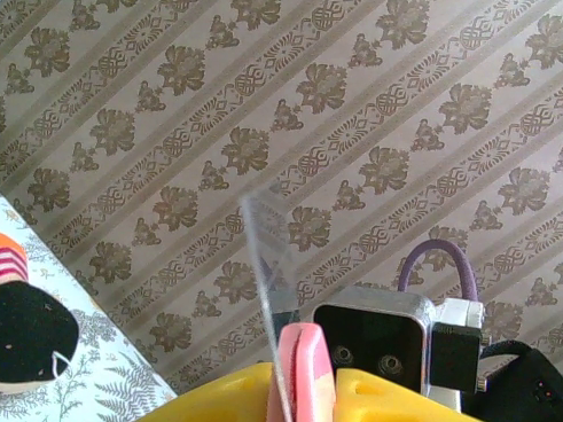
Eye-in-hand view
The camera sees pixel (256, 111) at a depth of 62.7 cm.
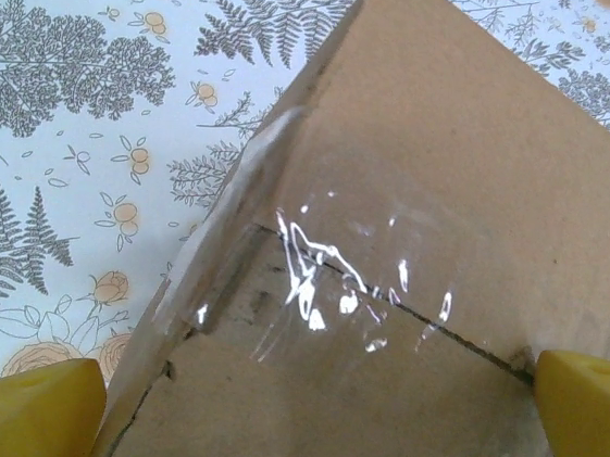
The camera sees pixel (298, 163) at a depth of 9.0 cm.
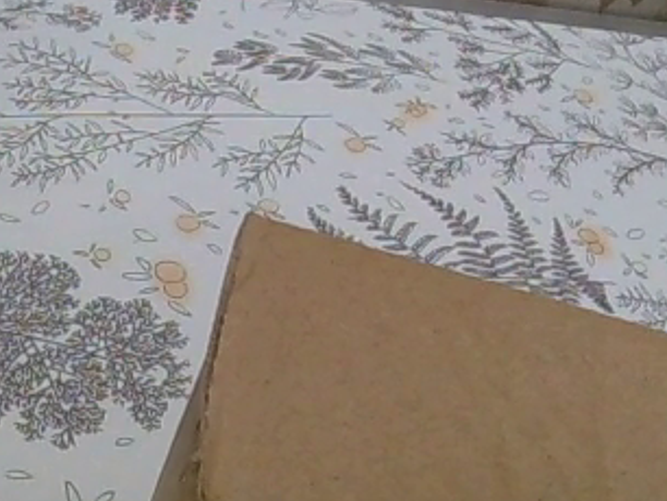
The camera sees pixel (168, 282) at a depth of 29.2 cm.
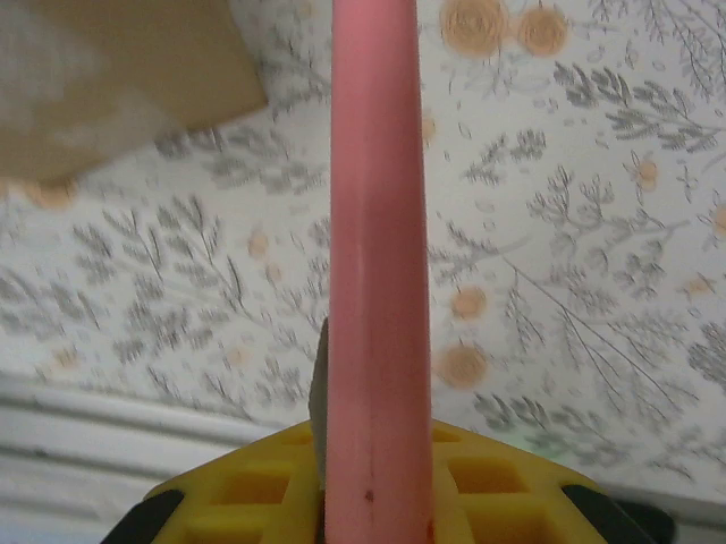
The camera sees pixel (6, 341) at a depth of 25.5 cm.
